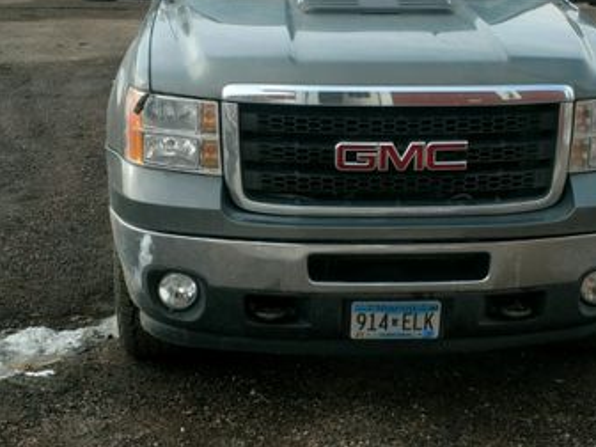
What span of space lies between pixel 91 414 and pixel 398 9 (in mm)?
1937

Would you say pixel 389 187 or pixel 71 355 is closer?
pixel 389 187

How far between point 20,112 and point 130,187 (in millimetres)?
5471

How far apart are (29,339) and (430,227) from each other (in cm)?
194

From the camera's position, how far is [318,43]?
4.20 meters

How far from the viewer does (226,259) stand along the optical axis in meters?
3.95

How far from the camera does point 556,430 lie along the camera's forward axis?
4.21 m

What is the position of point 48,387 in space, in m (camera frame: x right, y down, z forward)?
(-0.94, 0.62, 4.53)

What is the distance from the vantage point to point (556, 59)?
164 inches

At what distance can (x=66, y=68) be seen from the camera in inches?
443

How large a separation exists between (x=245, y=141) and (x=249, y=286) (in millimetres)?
489

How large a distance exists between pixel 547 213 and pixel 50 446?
6.17ft

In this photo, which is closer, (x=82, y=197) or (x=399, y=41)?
(x=399, y=41)

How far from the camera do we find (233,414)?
14.2 ft

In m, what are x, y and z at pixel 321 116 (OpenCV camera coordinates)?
(0.08, -0.36, 3.95)

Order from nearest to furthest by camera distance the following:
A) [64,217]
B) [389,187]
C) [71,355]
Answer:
1. [389,187]
2. [71,355]
3. [64,217]

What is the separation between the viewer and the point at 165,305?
4113 millimetres

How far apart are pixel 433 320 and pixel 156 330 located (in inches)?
39.1

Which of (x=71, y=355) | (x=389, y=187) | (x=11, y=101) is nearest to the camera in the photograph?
(x=389, y=187)

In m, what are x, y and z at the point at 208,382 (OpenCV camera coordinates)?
(-0.34, 0.61, 4.59)

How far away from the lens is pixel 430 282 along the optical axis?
3.97m

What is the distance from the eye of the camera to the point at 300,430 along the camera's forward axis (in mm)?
4217

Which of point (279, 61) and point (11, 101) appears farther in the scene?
point (11, 101)
